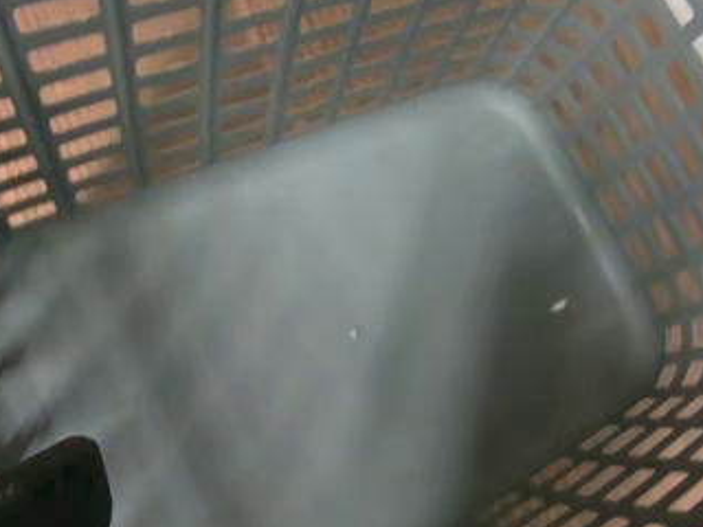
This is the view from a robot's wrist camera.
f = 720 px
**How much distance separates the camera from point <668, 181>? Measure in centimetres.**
39 cm

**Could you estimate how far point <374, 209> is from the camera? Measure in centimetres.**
43 cm

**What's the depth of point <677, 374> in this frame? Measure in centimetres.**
41 cm

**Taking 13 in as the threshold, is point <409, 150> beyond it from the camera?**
yes

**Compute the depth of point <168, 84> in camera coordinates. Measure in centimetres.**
31 cm

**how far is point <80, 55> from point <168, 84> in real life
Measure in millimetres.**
46 mm

